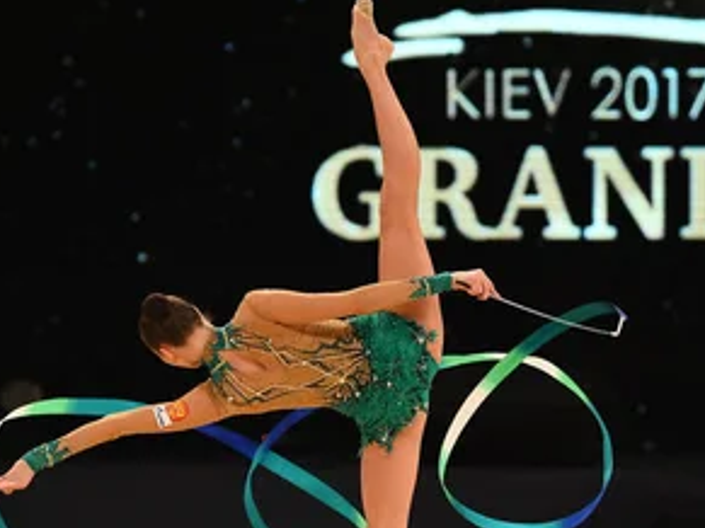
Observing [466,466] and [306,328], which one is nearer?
[306,328]

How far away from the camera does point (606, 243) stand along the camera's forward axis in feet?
66.5

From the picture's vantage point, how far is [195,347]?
13.5 meters

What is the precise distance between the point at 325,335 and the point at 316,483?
80.8 inches

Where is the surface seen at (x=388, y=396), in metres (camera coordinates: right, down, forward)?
(0.10, 0.36, 13.89)

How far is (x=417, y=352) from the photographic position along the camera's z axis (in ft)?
46.1

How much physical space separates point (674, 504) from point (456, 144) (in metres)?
1.67

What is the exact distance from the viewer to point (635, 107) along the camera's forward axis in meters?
20.2

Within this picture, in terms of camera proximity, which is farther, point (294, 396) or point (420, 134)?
point (420, 134)

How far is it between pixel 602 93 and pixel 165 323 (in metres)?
7.11

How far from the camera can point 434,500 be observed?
66.8ft

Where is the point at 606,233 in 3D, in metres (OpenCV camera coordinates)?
(1.01, -0.12, 20.24)

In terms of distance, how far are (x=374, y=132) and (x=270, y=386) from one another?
6.65 metres

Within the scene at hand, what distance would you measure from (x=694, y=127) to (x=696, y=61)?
26cm

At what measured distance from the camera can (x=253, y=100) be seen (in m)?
20.4

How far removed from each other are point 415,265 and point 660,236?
6.36m

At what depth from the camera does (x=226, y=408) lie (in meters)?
13.8

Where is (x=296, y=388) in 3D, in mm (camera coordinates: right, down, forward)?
(-151, 338, 13881)

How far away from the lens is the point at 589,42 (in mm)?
20297

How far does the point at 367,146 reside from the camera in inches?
799
